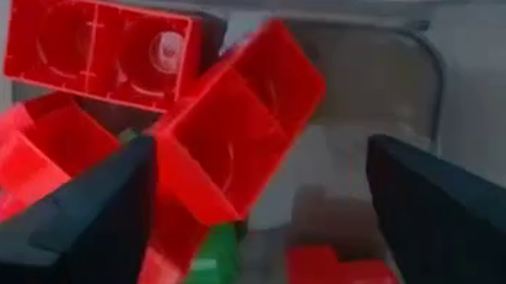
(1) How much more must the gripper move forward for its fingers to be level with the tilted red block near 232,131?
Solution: Around 2.3 cm forward.
